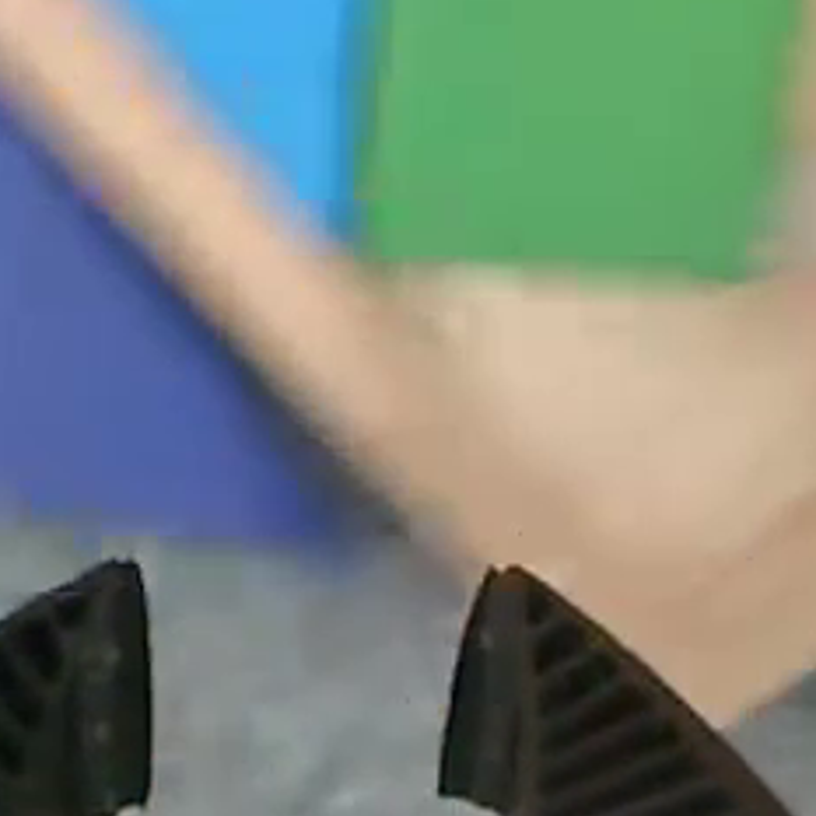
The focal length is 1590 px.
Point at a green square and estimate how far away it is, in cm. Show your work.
Position in the image: (586, 43)
Endpoints: (376, 60), (784, 96)
Span in the image = √((784 - 376)² + (96 - 60)²) = 410 px
True span ≈ 3.7 cm
Depth = focal length × true span / span in the image = 1590 × 3.7 / 410 = 14.3 cm
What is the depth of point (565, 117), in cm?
14.4
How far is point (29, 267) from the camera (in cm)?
15.4
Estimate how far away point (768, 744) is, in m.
0.176
